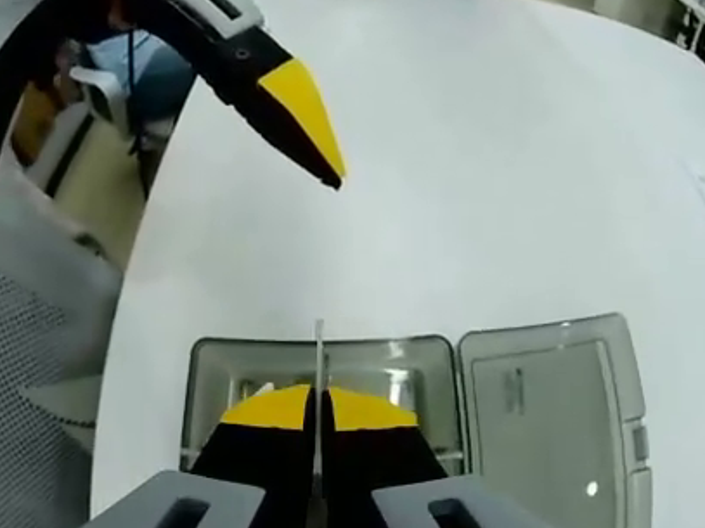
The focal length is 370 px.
Where along the depth axis is the spot at (231, 148), counting from the camera?
27.8cm.
Where along the depth axis is the spot at (272, 137), counting from the camera?
12.5cm.
Where along the depth axis is the spot at (160, 32), counting from the camera?
11.8cm.
Where along the depth axis is the spot at (546, 92), counting from the camera?
33.3cm.
